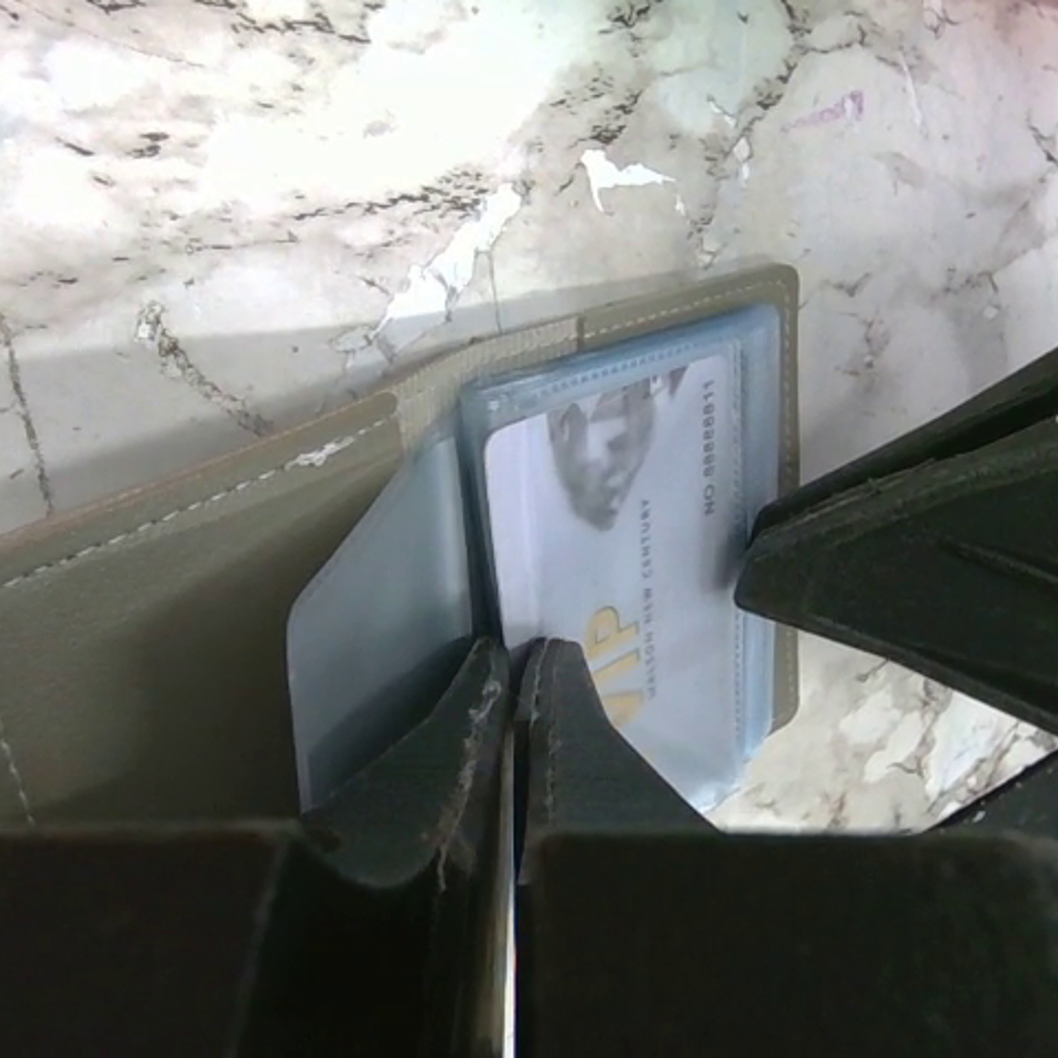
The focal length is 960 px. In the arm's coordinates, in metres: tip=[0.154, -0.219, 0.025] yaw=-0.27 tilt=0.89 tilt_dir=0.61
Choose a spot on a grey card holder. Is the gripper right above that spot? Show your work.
Grey card holder: at (95, 627)
Going straight down, the gripper lands at: (469, 633)
Gap right in the picture ~ -0.058 m
Gap up in the picture ~ 0.014 m
Picture right, in the arm's axes = (cos(yaw), sin(yaw)) = (cos(-0.27), sin(-0.27)) = (0.964, -0.267)
Picture up, in the arm's axes = (-sin(yaw), cos(yaw)) = (0.267, 0.964)
Move = gap right * picture right + gap up * picture up = -0.058 * (0.964, -0.267) + 0.014 * (0.267, 0.964) = (-0.052, 0.029) m
Goal = tip + move = (0.154, -0.219) + (-0.052, 0.029) = (0.102, -0.190) m
Length of the move = sqrt((-0.052)**2 + 0.029**2) = 0.060 m
Lined up (within 0.02 m)? 0.060 >= 0.02, so no
